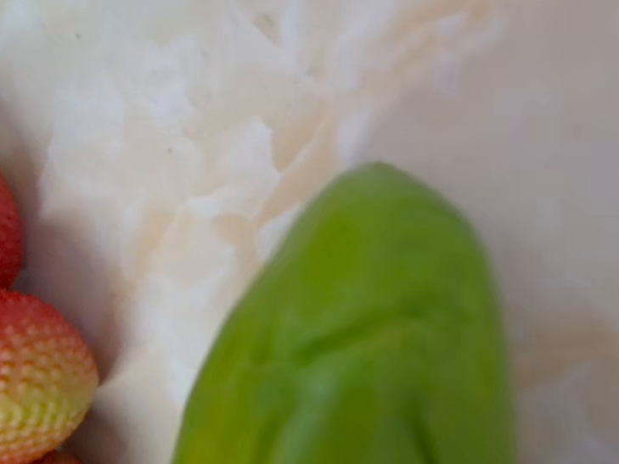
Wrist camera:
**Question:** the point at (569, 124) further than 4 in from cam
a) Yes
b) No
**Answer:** b

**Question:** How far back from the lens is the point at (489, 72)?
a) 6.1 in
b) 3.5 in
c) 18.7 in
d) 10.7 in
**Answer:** b

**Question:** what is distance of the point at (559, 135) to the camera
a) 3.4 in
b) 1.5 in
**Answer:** a

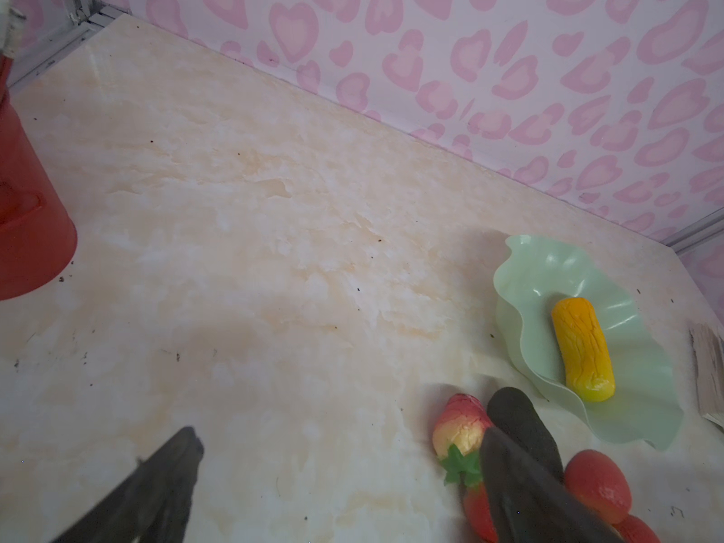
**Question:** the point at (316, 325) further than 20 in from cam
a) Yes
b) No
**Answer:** b

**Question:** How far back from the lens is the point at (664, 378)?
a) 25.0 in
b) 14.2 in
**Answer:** b

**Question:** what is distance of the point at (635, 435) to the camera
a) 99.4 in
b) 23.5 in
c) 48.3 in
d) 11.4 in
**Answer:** d

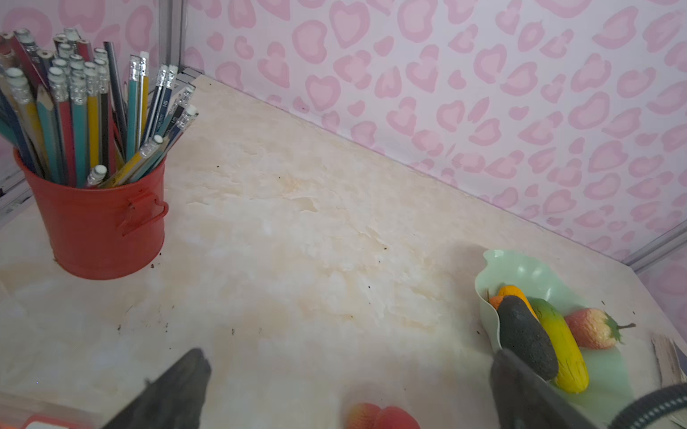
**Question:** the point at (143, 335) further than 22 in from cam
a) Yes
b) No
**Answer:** b

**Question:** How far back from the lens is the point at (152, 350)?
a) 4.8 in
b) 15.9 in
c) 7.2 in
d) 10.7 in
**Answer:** d

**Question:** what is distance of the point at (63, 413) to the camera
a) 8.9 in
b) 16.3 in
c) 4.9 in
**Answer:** a

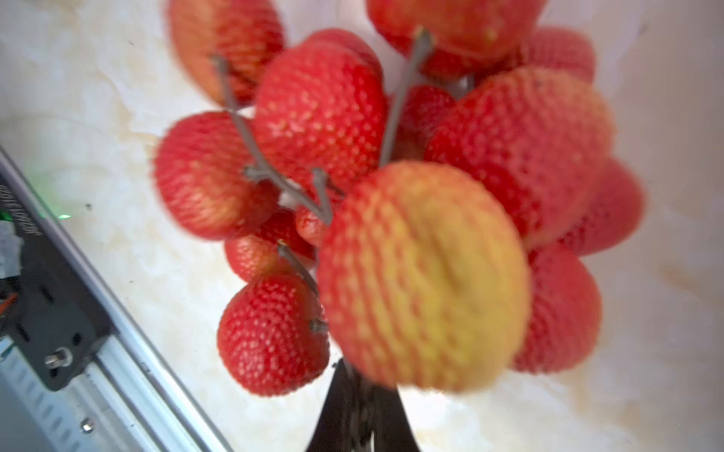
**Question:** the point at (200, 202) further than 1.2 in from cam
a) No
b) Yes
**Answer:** b

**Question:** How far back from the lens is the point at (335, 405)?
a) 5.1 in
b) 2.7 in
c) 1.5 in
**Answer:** b

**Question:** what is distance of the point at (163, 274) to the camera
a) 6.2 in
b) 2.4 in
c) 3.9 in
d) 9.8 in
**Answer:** a

